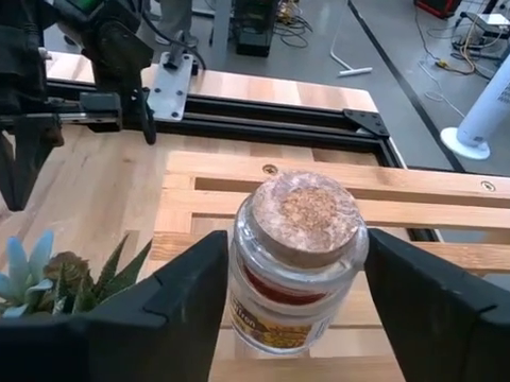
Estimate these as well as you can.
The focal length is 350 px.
Seen from the wrist camera, the small potted succulent is offset from the fingertips by 133 mm left.
Counting only the direction the gripper points, the small potted succulent is ahead of the jaw tips by 67 mm.
The tiny cork-topped jar seen at column 296, row 268 lies roughly 27 mm from the fingertips.
The gripper's vertical error to the small potted succulent, expressed in its own frame, is 65 mm down.
